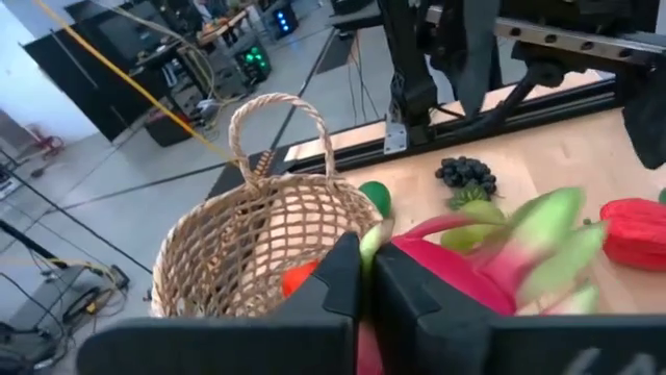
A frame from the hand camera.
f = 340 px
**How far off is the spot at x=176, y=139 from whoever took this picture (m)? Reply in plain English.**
Looks like 4.39 m.

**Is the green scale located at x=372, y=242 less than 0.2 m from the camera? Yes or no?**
yes

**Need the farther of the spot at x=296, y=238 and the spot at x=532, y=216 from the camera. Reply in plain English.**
That would be the spot at x=296, y=238.

